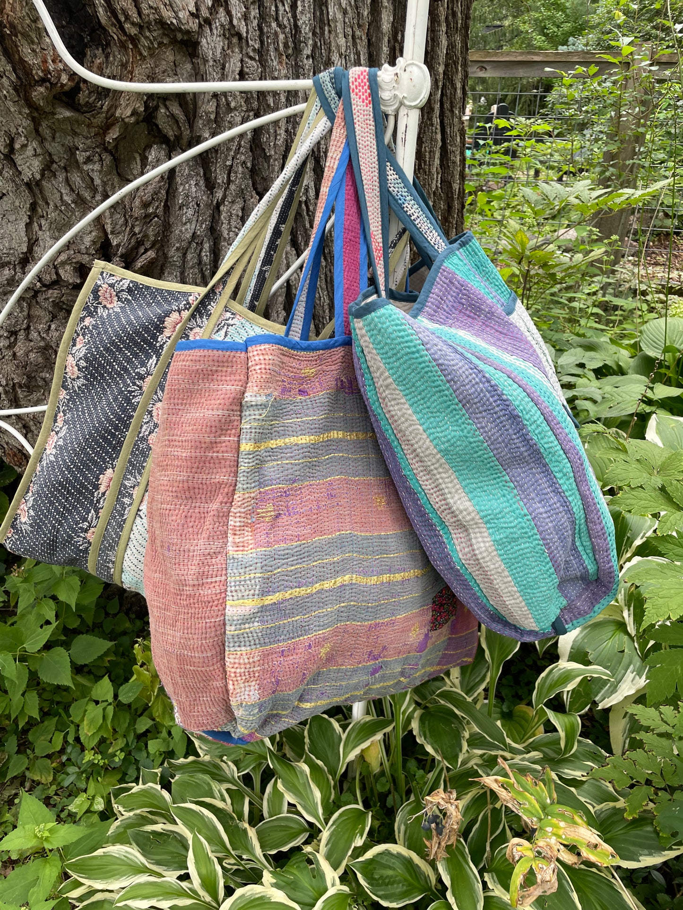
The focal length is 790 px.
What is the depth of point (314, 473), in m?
0.839
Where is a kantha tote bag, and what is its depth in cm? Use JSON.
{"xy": [286, 523], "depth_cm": 81.5}
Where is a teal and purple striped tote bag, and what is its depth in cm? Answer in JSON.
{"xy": [475, 419], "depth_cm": 80.2}
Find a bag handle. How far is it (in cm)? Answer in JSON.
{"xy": [343, 241], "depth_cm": 84.9}
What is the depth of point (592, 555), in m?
0.922
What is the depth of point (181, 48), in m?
1.054
